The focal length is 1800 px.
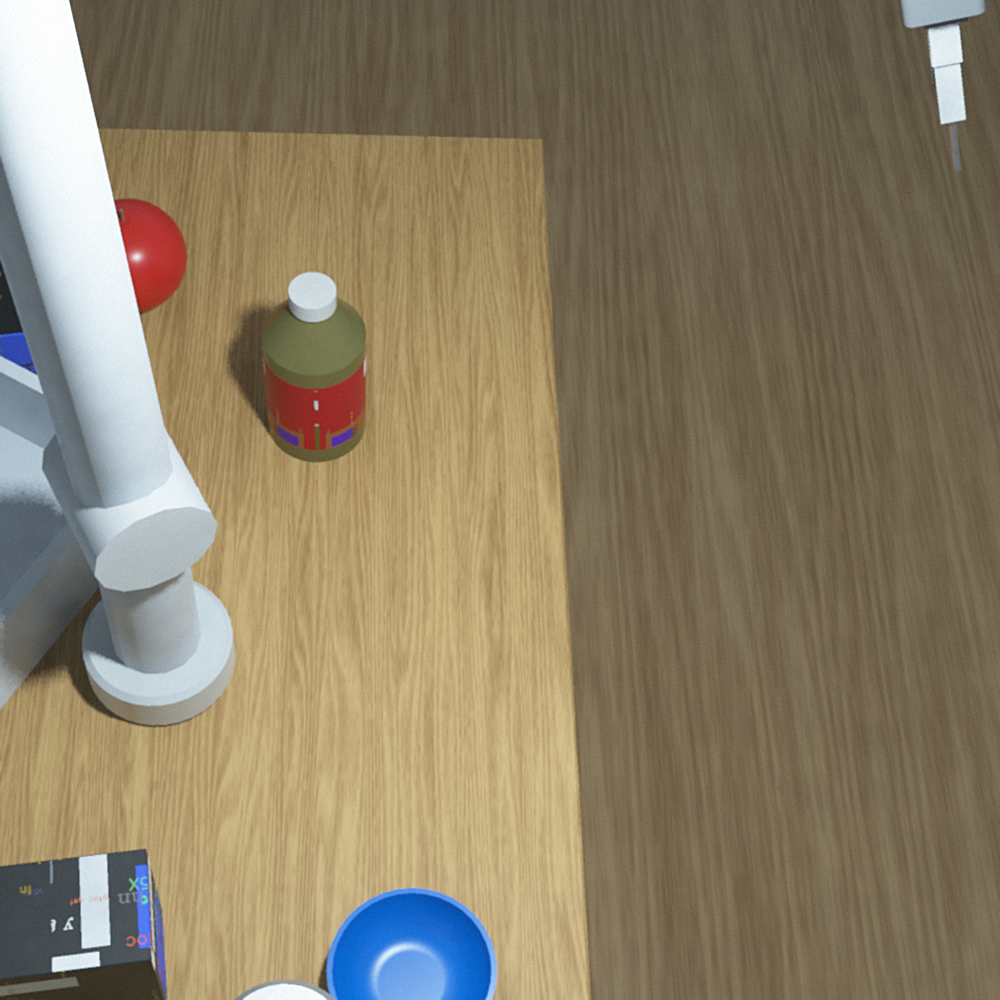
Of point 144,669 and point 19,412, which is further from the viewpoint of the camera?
point 19,412

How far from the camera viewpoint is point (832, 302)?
6.974 ft

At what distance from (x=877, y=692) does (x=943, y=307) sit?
1.744 ft

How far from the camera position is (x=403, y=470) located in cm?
123.6

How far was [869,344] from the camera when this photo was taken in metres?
2.094

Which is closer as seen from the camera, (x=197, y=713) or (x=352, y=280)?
(x=197, y=713)

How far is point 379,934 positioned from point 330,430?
342mm

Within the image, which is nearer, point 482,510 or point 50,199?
point 50,199

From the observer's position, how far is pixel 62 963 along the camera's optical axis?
3.076ft

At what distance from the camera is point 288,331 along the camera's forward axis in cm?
114.6

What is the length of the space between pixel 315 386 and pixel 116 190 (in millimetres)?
305

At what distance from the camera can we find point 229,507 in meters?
1.211

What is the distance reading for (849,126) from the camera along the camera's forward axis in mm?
2286

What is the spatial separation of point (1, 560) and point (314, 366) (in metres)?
0.243

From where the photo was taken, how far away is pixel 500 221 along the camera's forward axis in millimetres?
1365

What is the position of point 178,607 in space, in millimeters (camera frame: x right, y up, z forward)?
(-188, -63, 1051)

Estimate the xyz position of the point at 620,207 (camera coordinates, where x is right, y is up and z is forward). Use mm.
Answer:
(146, 355, 2186)
